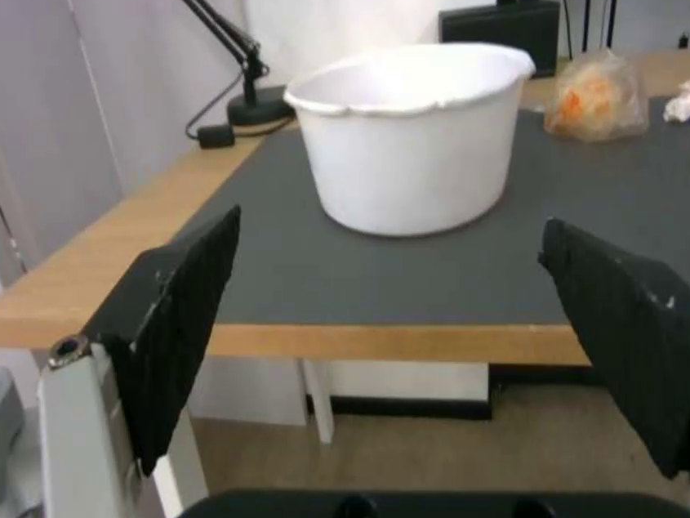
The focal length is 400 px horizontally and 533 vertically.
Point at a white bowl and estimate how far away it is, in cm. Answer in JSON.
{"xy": [407, 127], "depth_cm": 28.6}
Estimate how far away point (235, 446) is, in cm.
117.2
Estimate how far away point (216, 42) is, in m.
0.87
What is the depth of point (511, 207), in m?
0.35
